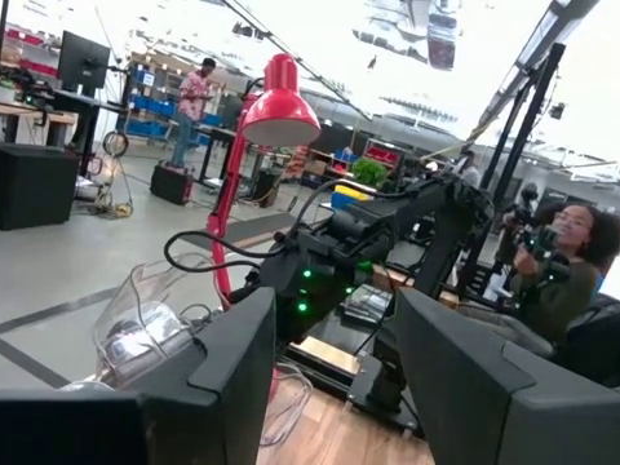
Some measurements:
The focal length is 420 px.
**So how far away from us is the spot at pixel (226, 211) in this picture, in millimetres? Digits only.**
748

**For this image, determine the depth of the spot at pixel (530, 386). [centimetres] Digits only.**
6.0

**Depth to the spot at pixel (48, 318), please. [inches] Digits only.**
86.7

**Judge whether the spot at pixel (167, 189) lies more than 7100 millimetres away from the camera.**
No

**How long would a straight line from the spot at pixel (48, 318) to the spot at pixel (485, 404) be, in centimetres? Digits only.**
261.1

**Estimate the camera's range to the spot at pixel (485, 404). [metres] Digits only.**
0.065

